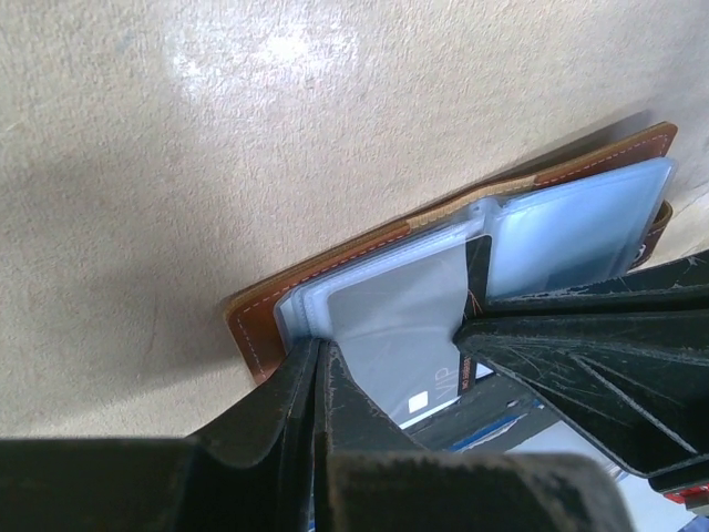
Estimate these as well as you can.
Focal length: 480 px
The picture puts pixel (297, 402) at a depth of 4 inches.
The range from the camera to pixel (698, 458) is 6 inches.
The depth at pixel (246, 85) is 4 inches.
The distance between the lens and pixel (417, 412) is 8 inches.
